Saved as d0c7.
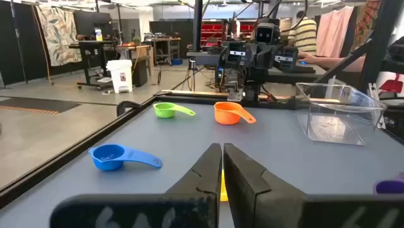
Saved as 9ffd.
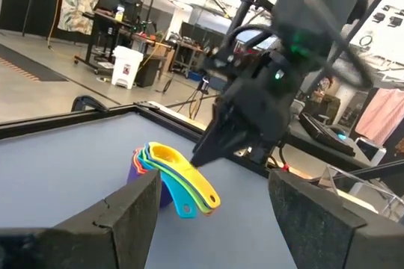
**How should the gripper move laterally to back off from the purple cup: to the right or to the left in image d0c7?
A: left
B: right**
A

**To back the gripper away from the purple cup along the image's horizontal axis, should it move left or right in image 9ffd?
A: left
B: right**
B

